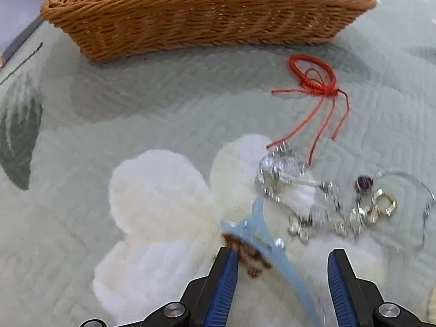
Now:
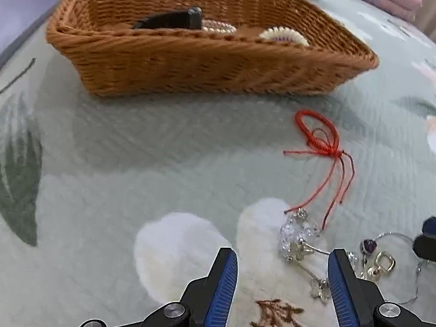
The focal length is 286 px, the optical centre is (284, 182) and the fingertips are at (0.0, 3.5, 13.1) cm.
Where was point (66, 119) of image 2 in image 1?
[66, 84]
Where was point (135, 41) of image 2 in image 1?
[117, 0]
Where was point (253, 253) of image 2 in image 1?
[227, 186]
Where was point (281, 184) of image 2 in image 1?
[265, 120]
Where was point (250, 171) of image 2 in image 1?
[234, 110]
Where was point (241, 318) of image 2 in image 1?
[203, 251]
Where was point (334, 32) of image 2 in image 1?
out of view
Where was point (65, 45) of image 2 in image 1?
[54, 17]
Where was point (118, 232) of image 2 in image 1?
[97, 169]
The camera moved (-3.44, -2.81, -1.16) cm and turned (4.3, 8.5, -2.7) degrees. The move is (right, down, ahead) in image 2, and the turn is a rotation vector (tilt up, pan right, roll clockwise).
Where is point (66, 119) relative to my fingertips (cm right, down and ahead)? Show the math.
Same point in image 1: (66, 84)
Lens distortion: too large to triangulate
Depth ≈ 15.1 cm
Right of the camera ≈ -15.0 cm
Down from the camera ≈ -4.3 cm
From the fingertips = (right, down, depth) − fingertips = (-15.0, -4.3, 15.1) − (0.0, 3.5, 13.1) = (-15.0, -7.8, 2.0) cm
If I closed now, would that point be between the fingertips? no
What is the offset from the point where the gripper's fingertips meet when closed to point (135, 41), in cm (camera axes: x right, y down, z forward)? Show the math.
Same point in image 1: (117, 0)
Lens distortion: too large to triangulate
Depth ≈ 13.0 cm
Right of the camera ≈ -8.3 cm
Down from the camera ≈ -7.9 cm
From the fingertips = (right, down, depth) − fingertips = (-8.3, -7.9, 13.0) − (0.0, 3.5, 13.1) = (-8.3, -11.4, -0.1) cm
If I closed now, would that point be between the fingertips? no
